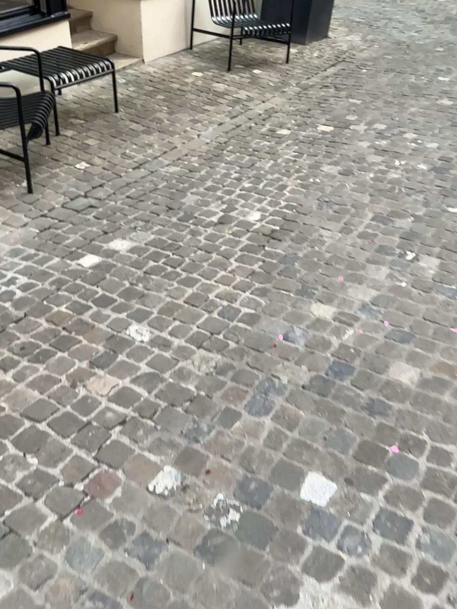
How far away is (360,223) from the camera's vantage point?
128 inches

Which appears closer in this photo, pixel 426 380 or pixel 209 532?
pixel 209 532

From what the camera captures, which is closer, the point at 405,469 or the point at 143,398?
the point at 405,469

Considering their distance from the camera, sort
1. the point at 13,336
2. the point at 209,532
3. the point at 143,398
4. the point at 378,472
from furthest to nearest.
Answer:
the point at 13,336 > the point at 143,398 > the point at 378,472 > the point at 209,532

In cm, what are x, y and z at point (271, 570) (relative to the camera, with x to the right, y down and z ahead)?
(11, 67, 162)

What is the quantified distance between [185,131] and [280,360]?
2.60 metres

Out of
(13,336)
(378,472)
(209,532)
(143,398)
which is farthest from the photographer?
(13,336)

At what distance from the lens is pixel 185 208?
342cm

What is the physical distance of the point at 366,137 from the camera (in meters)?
4.36

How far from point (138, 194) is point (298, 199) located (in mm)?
904

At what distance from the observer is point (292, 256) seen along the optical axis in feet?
9.72

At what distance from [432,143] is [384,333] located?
2.32 m

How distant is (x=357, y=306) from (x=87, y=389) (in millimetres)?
1125

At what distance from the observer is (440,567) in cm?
161

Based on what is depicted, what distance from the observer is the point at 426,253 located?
297cm

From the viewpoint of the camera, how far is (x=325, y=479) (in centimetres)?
186

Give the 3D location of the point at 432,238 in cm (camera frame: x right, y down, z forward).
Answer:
(100, -32, 310)

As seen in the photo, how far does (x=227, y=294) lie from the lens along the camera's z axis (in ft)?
8.82

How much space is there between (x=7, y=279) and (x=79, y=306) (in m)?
0.42

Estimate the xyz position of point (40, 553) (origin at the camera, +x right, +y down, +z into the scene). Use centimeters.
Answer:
(-49, 64, 167)

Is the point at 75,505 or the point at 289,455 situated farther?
the point at 289,455

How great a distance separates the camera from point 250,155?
13.4 feet

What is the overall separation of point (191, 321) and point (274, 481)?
85 centimetres
